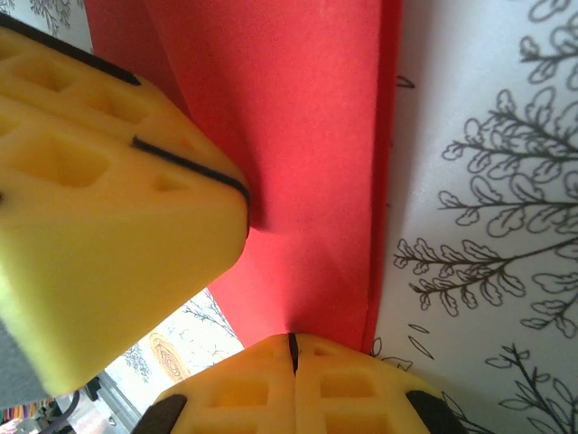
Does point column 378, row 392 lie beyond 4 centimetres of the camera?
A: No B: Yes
B
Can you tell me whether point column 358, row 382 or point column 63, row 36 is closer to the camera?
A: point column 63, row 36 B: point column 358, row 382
B
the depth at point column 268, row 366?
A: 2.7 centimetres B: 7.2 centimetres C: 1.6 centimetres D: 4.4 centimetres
B
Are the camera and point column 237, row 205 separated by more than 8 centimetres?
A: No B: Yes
A
